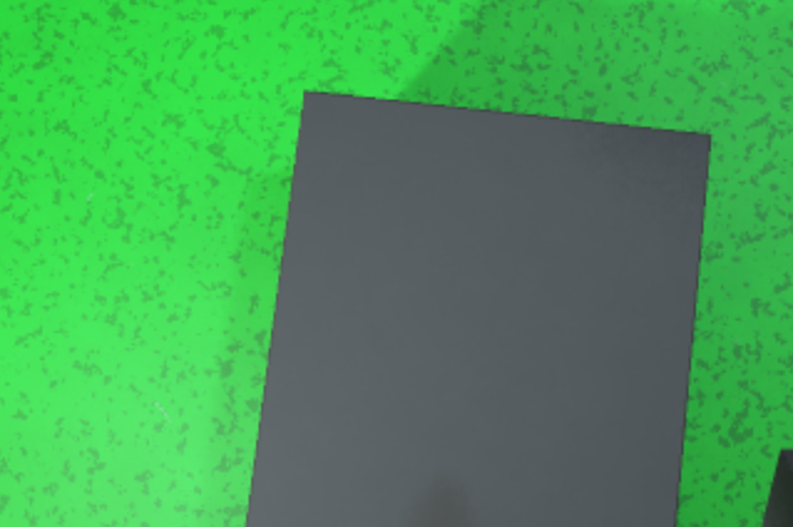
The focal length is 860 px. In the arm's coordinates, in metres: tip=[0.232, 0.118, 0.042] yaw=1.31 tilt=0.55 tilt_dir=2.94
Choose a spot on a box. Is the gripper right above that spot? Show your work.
Box: pixel (471, 408)
Where the gripper would land: (427, 394)
Gap right in the image ≈ 0.011 m
Gap up in the image ≈ -0.002 m
Image right, in the arm's axes = (cos(yaw), sin(yaw)) = (cos(1.31), sin(1.31)) = (0.258, 0.966)
Image up, in the arm's axes = (-sin(yaw), cos(yaw)) = (-0.966, 0.258)
Move = gap right × image right + gap up × image up = 0.011 × (0.258, 0.966) + (-0.002) × (-0.966, 0.258) = (0.005, 0.010) m
New position = tip + move = (0.232, 0.118) + (0.005, 0.010) = (0.237, 0.128) m
Distance to move = √(0.005² + 0.010²) = 0.011 m
Lined up (within 0.02 m)? 0.011 < 0.02, so yes
